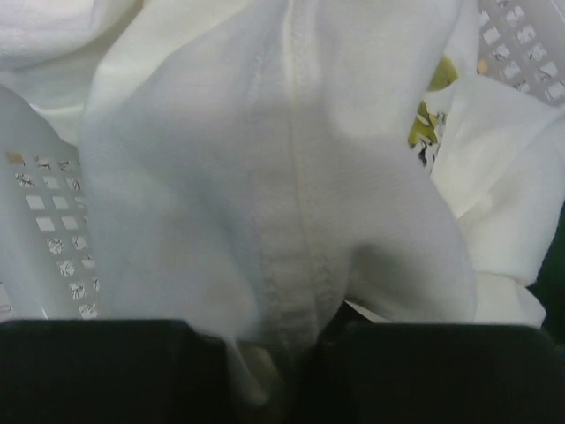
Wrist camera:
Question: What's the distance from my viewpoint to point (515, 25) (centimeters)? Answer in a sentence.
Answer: The camera is separated from point (515, 25) by 16.8 cm.

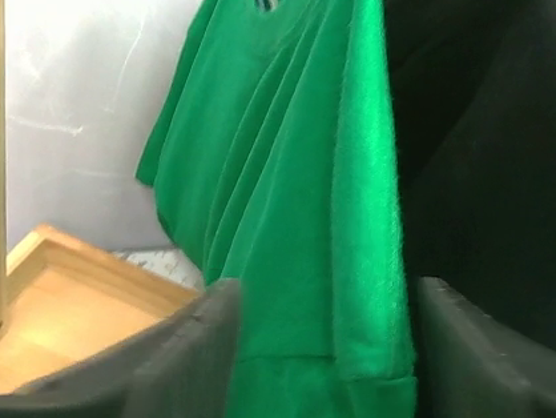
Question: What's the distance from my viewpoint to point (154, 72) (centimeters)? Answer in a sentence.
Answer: The camera is separated from point (154, 72) by 52.0 cm.

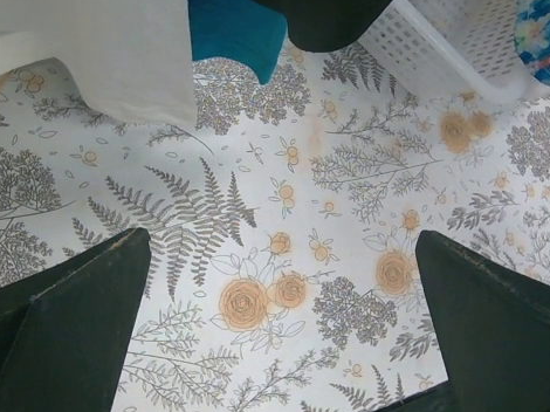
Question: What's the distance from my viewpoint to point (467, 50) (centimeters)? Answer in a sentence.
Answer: The camera is separated from point (467, 50) by 45.0 cm.

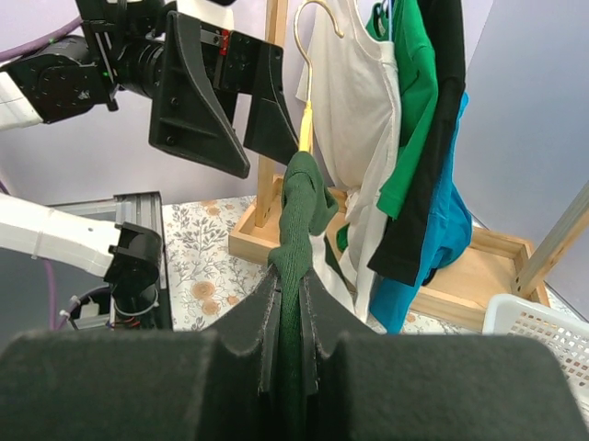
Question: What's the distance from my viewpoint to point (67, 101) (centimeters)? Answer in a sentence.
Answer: The camera is separated from point (67, 101) by 33.4 cm.

